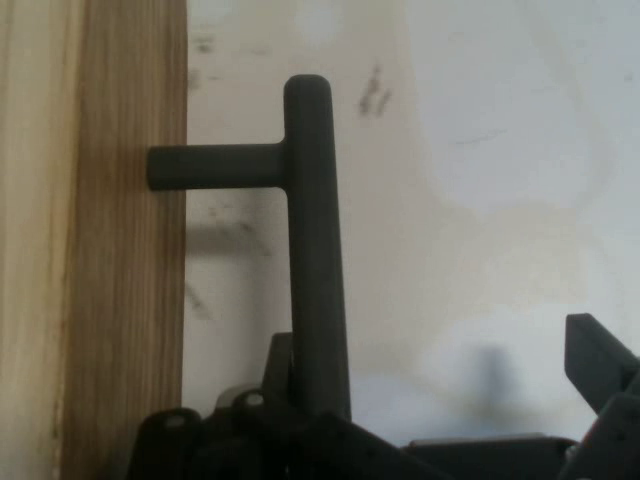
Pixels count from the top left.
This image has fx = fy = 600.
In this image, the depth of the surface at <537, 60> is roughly 26.9 centimeters.
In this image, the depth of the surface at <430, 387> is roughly 23.1 centimeters.
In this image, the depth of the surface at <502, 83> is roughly 26.6 centimeters.
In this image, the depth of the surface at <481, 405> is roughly 22.9 centimeters.
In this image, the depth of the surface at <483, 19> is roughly 27.5 centimeters.
